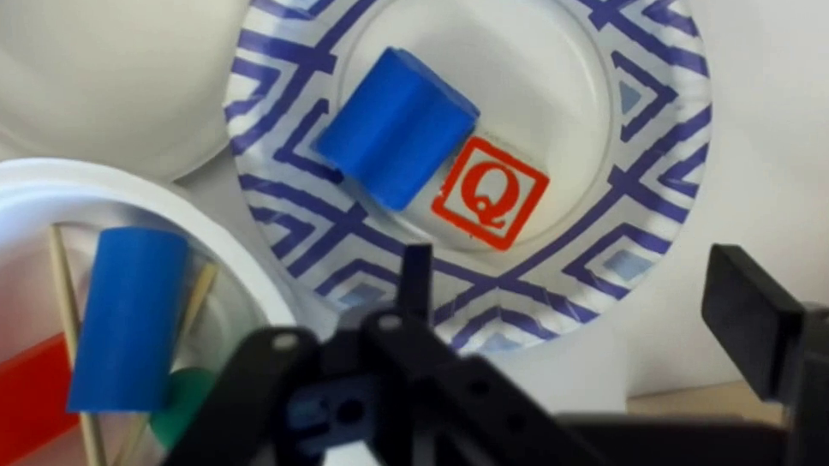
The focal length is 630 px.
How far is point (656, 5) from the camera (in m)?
0.184
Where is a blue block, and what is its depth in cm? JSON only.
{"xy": [400, 128], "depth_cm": 18.0}
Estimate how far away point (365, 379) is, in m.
0.114
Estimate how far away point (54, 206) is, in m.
0.201
